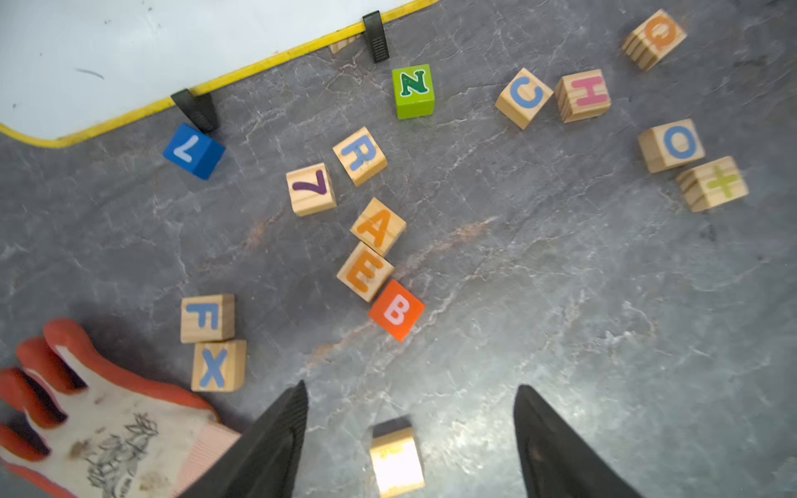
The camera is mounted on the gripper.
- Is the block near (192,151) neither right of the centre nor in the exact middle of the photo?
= yes
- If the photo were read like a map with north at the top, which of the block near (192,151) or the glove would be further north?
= the block
